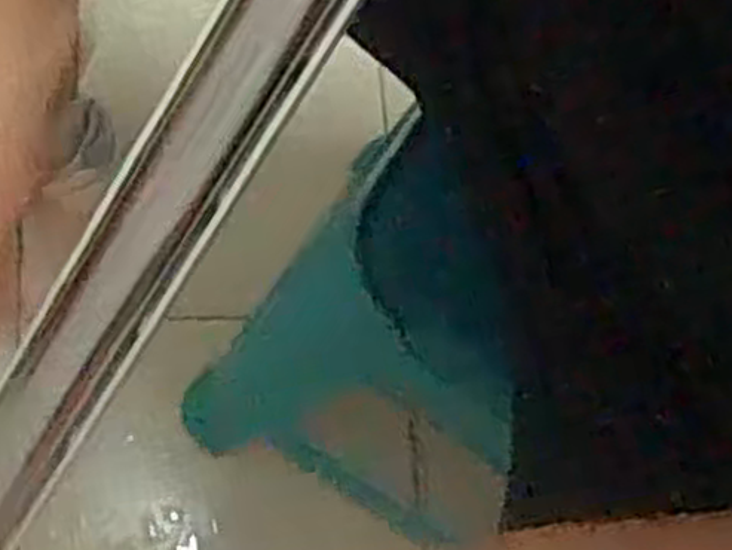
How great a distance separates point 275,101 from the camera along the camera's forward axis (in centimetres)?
31.2

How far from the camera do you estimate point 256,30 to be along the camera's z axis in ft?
1.008

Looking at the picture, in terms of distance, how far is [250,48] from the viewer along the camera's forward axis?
1.015 ft

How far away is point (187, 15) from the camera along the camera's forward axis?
2.990 ft

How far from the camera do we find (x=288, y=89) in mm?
310

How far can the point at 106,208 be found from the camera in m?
0.324
